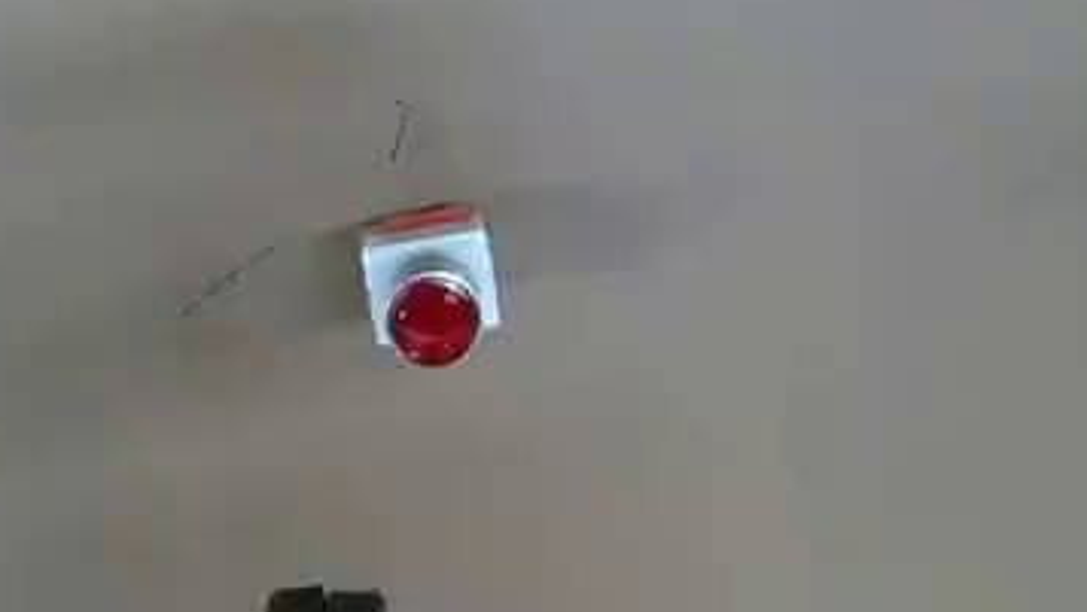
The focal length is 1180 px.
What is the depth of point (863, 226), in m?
0.377
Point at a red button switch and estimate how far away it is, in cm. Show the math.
Location: (433, 312)
Opposite edges: (401, 286), (465, 351)
Span in the image = √((465 − 401)² + (351 − 286)²) = 91 px
Real span ≈ 2.5 cm
Distance = focal length × real span ÷ span in the image = 1180 × 2.5 ÷ 91 = 32.4 cm
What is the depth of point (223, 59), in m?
0.366
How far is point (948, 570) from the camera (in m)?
0.410
